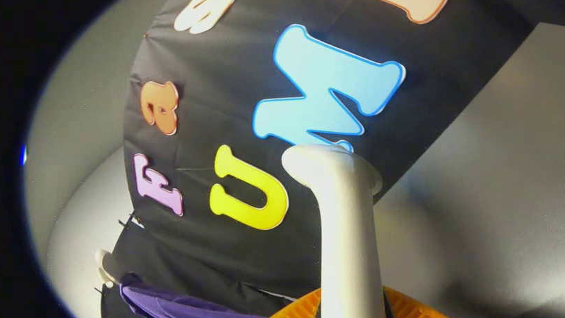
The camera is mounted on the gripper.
Can you estimate how far the garment steamer @ x=346, y=258 is from the black booth wall @ x=235, y=258? Approx. 102.7 cm.
How far away does the surface at x=284, y=94 sit from the point where this was shot? Approx. 55.0 cm.
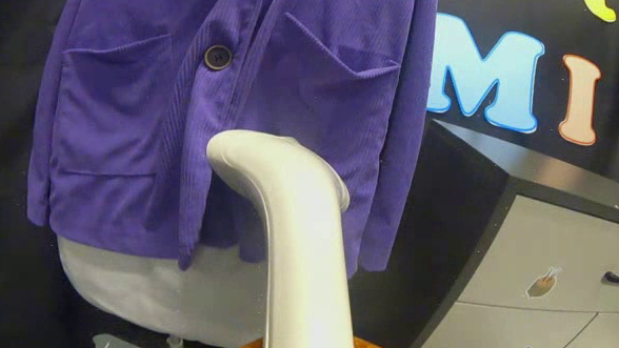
Can you estimate how far the white garment steamer @ x=302, y=295 is from the surface at x=216, y=49? Approx. 22.1 cm.
How far away does the surface at x=66, y=199 sit from the point where this was shot? Approx. 29.0 cm.
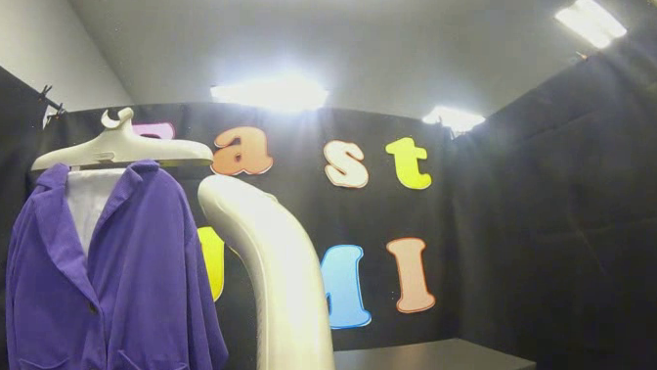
Can you estimate how far the surface at x=527, y=197 is from the surface at x=242, y=353? Approx. 110.4 cm.
How far away does the purple jacket @ x=110, y=315 sit from the point where this was shot? Approx. 34.2 cm.
